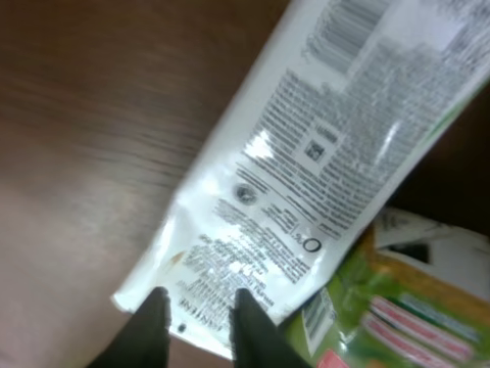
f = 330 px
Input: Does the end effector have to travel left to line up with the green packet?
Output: no
